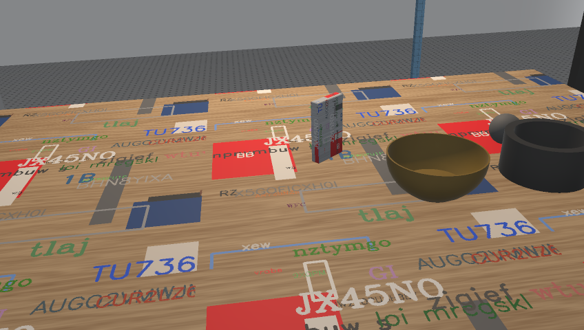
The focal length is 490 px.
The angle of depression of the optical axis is 27 degrees.
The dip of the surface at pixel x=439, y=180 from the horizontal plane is 87 degrees.
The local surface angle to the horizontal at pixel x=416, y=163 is 49 degrees.
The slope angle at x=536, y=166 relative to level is 90 degrees.
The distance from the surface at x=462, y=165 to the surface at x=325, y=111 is 6.6 inches.
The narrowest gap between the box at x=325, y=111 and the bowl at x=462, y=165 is 3.4 inches.
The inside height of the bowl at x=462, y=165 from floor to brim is 1.5 inches.
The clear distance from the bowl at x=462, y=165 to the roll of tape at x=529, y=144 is 1.5 inches.
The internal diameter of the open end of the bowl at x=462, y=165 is 4.0 inches.
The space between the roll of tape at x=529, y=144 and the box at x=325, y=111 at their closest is 7.4 inches.
